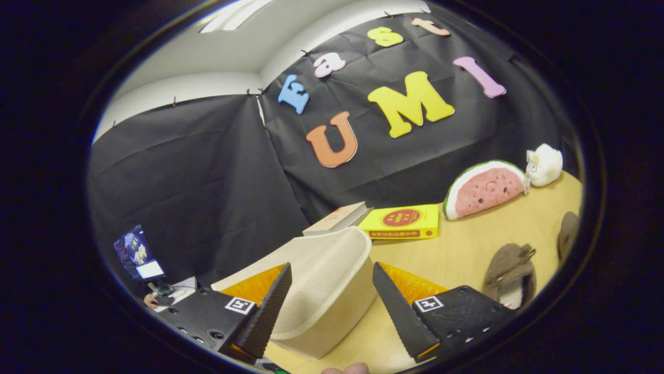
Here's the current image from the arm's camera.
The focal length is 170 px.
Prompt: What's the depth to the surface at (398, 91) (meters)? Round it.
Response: About 0.67 m

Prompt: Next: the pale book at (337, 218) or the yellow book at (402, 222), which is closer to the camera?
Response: The yellow book

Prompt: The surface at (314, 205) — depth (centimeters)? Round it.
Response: About 116 cm

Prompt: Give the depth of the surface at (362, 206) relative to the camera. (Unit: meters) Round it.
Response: About 0.72 m

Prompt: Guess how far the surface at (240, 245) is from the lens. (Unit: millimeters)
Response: About 886 mm

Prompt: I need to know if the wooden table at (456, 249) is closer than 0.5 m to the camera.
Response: Yes

